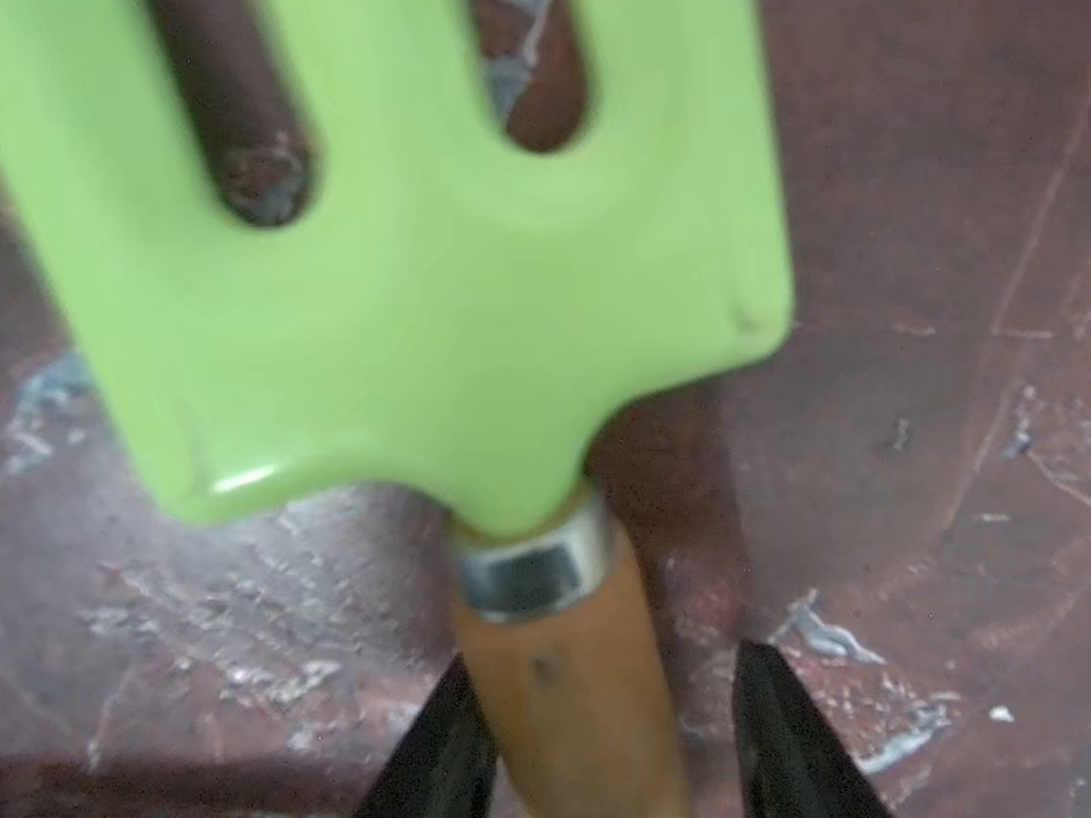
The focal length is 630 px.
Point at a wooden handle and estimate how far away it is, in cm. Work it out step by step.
Pixel: (565, 673)
Opposite edges: (498, 747), (672, 701)
Size in the image = √((672 − 498)² + (747 − 701)²) = 180 px
Real size ≈ 2.2 cm
Distance = focal length × real size / size in the image = 630 × 2.2 / 180 = 7.7 cm
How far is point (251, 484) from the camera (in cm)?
6.3
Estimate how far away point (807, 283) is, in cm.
7.9
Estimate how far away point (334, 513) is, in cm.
8.2
